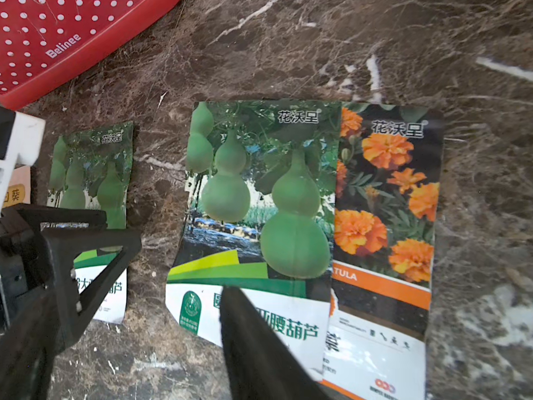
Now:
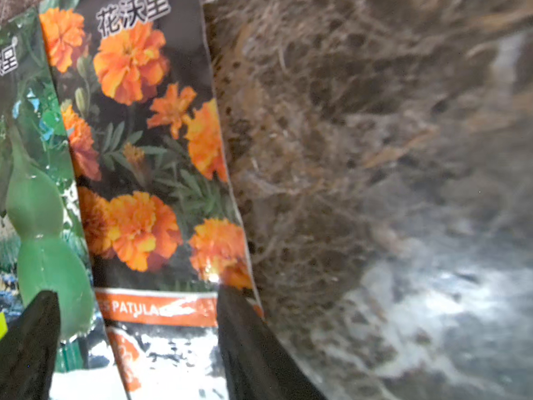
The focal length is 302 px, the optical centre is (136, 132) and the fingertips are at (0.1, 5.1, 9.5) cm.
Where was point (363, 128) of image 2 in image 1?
[511, 221]
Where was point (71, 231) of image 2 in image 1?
[322, 218]
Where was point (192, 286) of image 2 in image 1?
[385, 271]
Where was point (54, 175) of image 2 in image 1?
[320, 185]
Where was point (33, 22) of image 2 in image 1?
[336, 108]
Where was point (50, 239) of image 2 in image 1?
[304, 218]
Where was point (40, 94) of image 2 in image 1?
[328, 142]
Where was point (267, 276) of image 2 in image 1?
[436, 276]
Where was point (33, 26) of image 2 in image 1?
[337, 110]
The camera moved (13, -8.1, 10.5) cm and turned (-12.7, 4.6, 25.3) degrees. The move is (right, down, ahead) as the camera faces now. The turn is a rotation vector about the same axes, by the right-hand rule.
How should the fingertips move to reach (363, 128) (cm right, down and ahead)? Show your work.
Match in image 1: (511, 221)
Lens distortion: small, but non-square pixels can throw off triangulation
Depth by eye ≈ 7.5 cm
Right of the camera = (x − centre x) × depth / focal length = (363 − 136) × 7.5 / 302 = 5.6 cm
Down from the camera = (y − centre y) × depth / focal length = (128 − 132) × 7.5 / 302 = -0.1 cm
Offset = (right, down, depth) − fingertips = (5.6, -0.1, 7.5) − (0.1, 5.1, 9.5) = (5.5, -5.2, -2.0) cm
Is that point where the fingertips would close? no
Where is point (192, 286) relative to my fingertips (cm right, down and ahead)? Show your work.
Match in image 1: (385, 271)
Lens distortion: small
Corrected for the turn = (385, 271) rotated by (12.7, -4.6, -25.3) degrees = (358, 92)
Shift in y = 92 − 286 = -194 px
Pixels from centre = 92 − 132 = -40 px
Depth = (focal length × move down − pixels from centre × move ahead) / shift = (302 × (-8.1) − (-40) × 10.5) / (-194) = (-2446.2 − (-420)) / (-194) = -2026.2 / (-194) = 10.4 cm
Right of the camera ≈ 1.9 cm
Down from the camera ≈ 5.0 cm
Offset = (right, down, depth) − fingertips = (1.9, 5.0, 10.4) − (0.1, 5.1, 9.5) = (1.8, -0.1, 0.9) cm
Is that point where the fingertips would close? maybe
